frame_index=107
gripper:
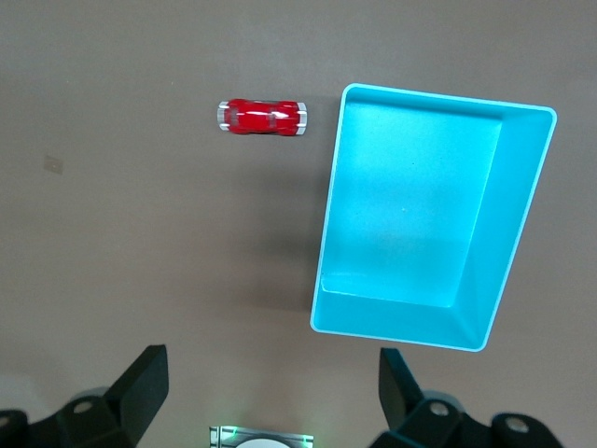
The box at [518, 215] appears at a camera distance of 17.4 inches.
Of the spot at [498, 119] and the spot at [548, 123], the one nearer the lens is the spot at [548, 123].
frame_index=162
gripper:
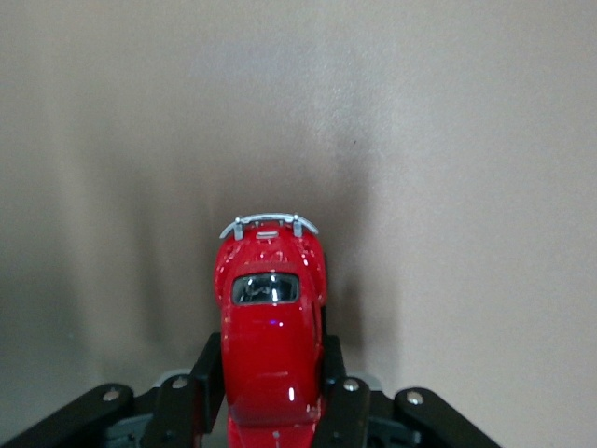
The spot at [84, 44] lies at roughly 5.9 inches from the camera.
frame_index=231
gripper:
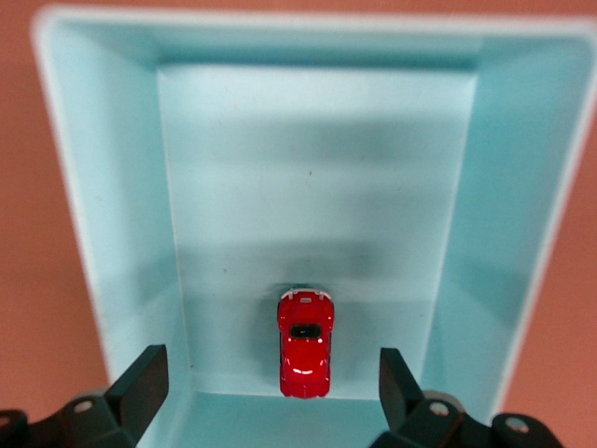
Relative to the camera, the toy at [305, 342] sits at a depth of 10.9 inches.
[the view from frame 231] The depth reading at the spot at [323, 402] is 13.5 inches.
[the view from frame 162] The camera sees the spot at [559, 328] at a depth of 6.5 inches.
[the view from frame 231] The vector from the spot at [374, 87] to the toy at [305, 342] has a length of 7.6 inches.
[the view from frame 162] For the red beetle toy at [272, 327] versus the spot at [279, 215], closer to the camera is the red beetle toy at [272, 327].
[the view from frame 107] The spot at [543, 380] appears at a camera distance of 24.2 inches.
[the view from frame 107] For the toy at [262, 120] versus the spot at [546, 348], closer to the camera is the toy at [262, 120].
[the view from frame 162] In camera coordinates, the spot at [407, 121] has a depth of 6.0 inches.
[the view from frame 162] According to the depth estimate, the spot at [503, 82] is 5.9 inches from the camera.
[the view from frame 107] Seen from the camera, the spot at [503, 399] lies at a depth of 24.8 inches.
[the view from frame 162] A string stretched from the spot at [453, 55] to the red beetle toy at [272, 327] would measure 5.2 inches.
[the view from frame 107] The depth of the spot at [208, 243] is 22.5 inches.
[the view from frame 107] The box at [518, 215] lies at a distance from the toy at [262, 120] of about 13.4 inches.
